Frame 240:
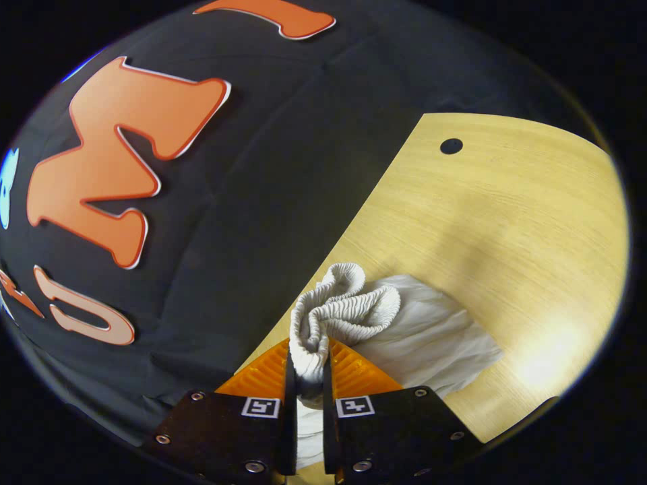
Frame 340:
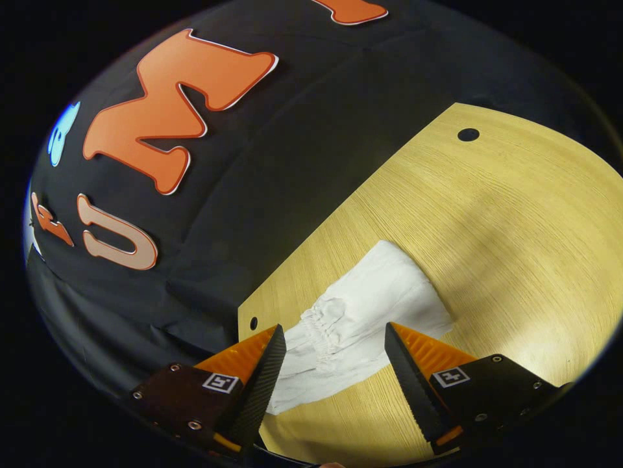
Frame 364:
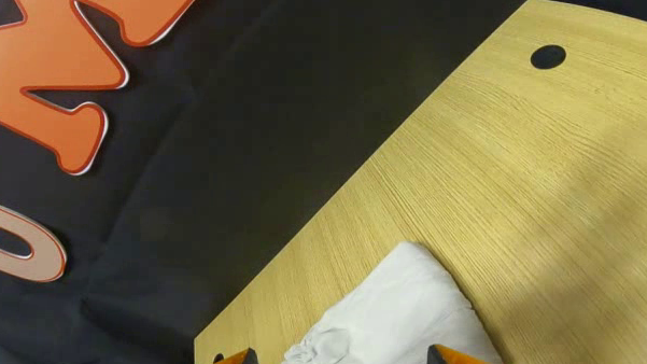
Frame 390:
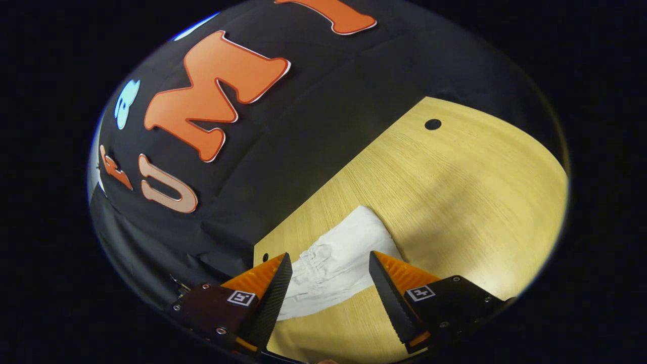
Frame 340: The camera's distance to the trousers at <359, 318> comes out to 30 centimeters.
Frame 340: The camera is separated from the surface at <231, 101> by 26 centimeters.
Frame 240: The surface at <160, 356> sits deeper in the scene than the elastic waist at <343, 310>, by 21 centimeters.
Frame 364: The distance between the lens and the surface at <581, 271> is 22 centimeters.
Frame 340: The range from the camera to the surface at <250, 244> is 52 centimeters.
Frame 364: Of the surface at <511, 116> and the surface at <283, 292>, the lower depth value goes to the surface at <511, 116>.
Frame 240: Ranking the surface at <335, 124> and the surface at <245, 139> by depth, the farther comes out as the surface at <335, 124>.
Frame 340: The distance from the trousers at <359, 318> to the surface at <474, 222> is 25 centimeters.
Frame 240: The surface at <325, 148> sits 37 centimeters from the camera.
